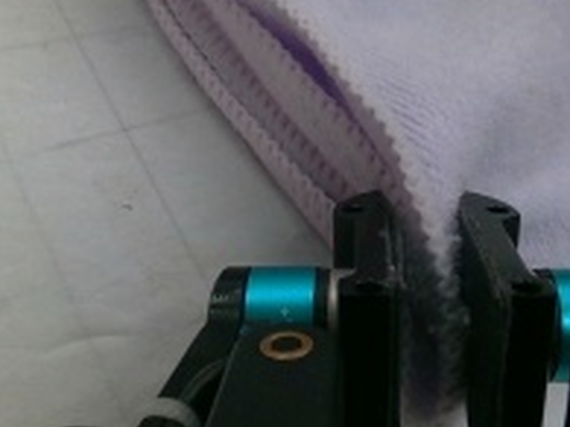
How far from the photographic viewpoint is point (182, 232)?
0.112 m

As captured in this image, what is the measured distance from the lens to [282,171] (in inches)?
4.03

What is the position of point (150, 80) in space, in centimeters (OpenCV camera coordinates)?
(-2.6, -2.6, 12.8)

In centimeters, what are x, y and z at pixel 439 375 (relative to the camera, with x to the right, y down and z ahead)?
(2.2, 2.3, 8.8)

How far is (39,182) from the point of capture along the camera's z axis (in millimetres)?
111

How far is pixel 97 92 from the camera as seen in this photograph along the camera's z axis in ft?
0.406

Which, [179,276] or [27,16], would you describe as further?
[27,16]

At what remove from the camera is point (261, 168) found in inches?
4.23

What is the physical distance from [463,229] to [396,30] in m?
0.061

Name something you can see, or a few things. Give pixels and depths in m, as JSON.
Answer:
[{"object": "stacked hem", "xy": [428, 291], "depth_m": 0.091}]

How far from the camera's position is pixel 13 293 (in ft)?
0.329

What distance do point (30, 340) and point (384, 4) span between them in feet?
0.325

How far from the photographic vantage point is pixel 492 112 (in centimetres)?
12.8

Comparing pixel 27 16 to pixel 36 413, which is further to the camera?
pixel 27 16

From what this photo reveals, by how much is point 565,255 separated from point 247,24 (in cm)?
7.2

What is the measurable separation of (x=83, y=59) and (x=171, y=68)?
0.018 m

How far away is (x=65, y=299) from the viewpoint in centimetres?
10.2
